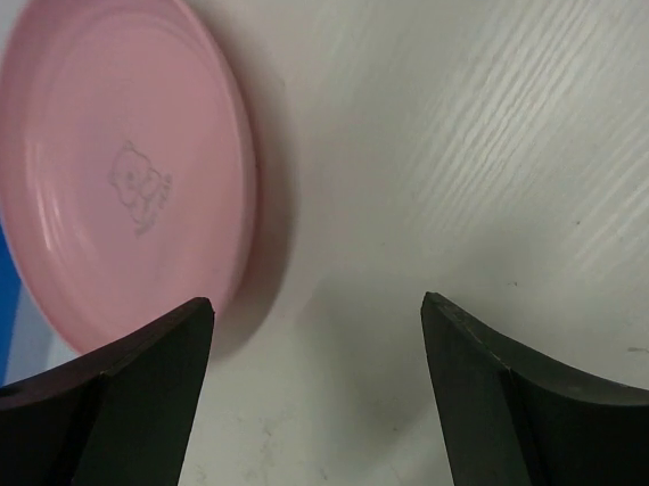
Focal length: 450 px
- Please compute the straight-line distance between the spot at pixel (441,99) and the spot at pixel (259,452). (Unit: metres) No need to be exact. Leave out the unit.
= 0.18
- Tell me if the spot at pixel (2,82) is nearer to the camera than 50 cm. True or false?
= true
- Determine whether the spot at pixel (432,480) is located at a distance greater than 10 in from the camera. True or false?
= false
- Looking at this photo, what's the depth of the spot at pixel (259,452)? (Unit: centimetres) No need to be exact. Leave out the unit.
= 22
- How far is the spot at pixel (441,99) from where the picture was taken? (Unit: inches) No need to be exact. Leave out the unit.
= 6
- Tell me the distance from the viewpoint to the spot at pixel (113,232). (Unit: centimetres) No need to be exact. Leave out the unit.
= 25
